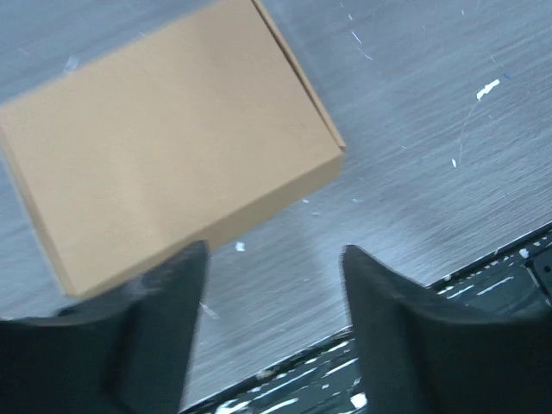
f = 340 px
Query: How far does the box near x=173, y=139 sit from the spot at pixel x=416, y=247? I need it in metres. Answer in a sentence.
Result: The distance is about 0.249 meters.
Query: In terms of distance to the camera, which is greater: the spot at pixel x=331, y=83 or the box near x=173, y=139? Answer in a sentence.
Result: I'd go with the spot at pixel x=331, y=83.
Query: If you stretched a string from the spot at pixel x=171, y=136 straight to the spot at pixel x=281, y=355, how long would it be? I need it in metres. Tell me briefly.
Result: Approximately 0.224 meters.
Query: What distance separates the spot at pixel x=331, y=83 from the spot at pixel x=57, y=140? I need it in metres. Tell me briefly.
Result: 0.267 meters or so.
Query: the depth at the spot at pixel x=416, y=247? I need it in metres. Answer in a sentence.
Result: That's 0.332 meters.
